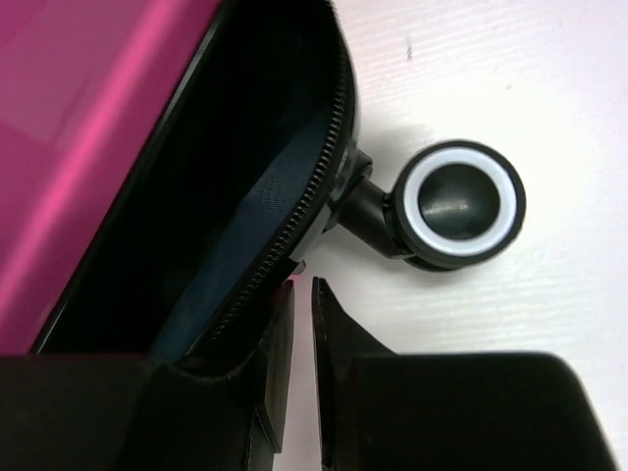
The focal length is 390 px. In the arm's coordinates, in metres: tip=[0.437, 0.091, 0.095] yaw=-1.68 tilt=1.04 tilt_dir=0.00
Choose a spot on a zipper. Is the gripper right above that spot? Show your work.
Zipper: at (316, 201)
Spot straight below the gripper: (302, 288)
Gap right in the picture ≈ 0.013 m
Gap up in the picture ≈ 0.025 m
Picture right, in the arm's axes = (cos(yaw), sin(yaw)) = (cos(-1.68), sin(-1.68)) = (-0.109, -0.994)
Picture up, in the arm's axes = (-sin(yaw), cos(yaw)) = (0.994, -0.109)
Move = gap right × picture right + gap up × picture up = 0.013 × (-0.109, -0.994) + 0.025 × (0.994, -0.109) = (0.023, -0.016) m
Target = tip + move = (0.437, 0.091) + (0.023, -0.016) = (0.460, 0.075) m
Distance to move = √(0.023² + (-0.016)²) = 0.028 m
Lined up (within 0.02 m)? 0.028 ≥ 0.02, so no
